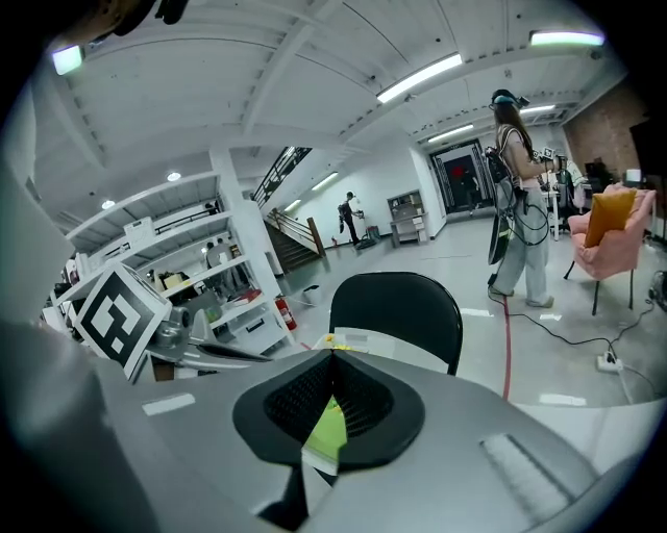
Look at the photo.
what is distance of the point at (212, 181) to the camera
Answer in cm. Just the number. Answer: 116.2
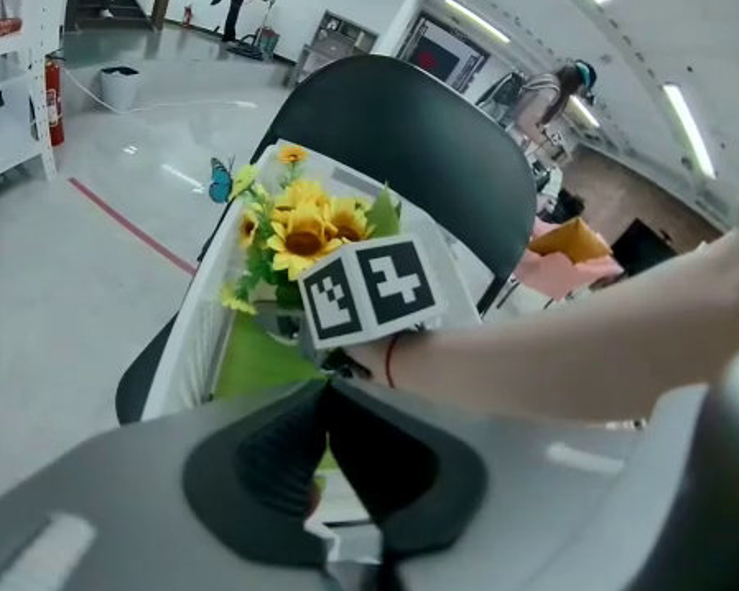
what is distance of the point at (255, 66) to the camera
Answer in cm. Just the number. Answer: 188.1
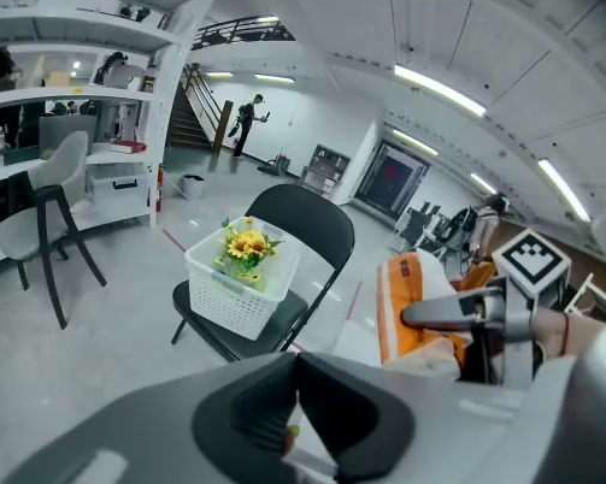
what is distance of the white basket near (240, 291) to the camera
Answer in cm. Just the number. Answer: 37.0
